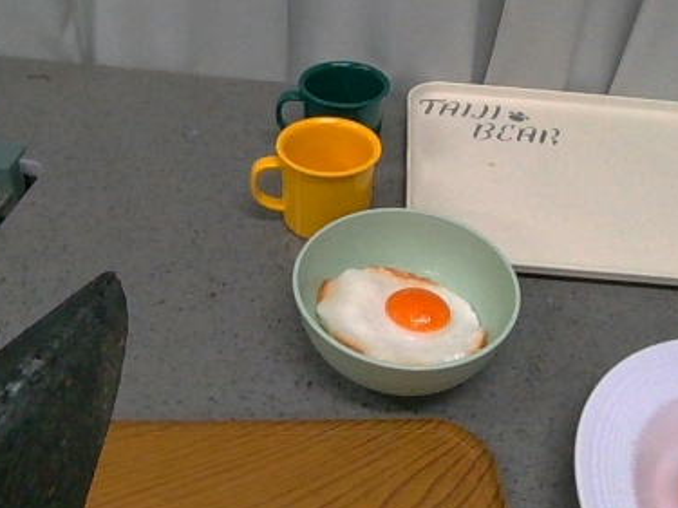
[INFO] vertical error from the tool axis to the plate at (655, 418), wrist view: 252 millimeters down
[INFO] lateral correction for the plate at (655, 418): 159 millimeters to the right
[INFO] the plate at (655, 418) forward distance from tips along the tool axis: 195 millimeters
